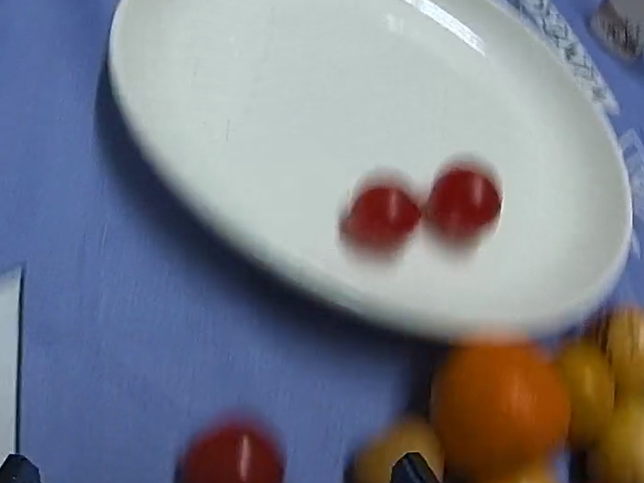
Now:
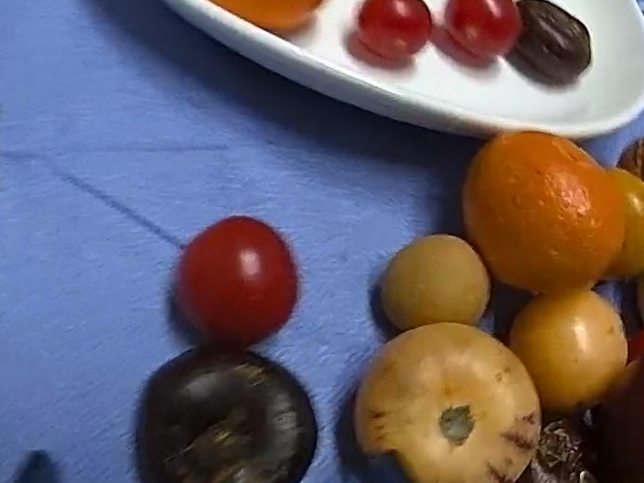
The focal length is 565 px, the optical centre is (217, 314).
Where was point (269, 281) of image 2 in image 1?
[256, 476]
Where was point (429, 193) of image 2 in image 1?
[404, 377]
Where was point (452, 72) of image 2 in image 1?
[436, 251]
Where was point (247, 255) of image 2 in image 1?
[239, 455]
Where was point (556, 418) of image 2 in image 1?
out of view
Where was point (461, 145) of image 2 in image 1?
hidden
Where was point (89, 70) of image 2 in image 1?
[109, 242]
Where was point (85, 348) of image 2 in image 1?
out of view
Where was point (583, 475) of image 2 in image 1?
out of view
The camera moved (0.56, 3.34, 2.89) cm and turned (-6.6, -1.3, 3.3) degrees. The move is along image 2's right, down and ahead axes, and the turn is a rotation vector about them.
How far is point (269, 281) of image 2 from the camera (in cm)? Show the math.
In image 1: (256, 476)
Lens distortion: small
With the camera's turn undone = (256, 476) rotated by (6.6, 1.3, -3.3) degrees = (275, 405)
Parallax in y = 405 − 281 = 124 px
Pixels from centre = 405 − 314 = 91 px
Depth = (focal length × move down − pixels from centre × move ahead) ÷ parallax = (565 × 3.34 − 91 × 2.89) ÷ 124 = (1887.1 − 262.99) ÷ 124 = 1624.11 ÷ 124 = 13.1 cm
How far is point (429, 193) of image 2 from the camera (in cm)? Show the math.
In image 1: (404, 377)
Lens distortion: too large to triangulate
Depth ≈ 17.1 cm
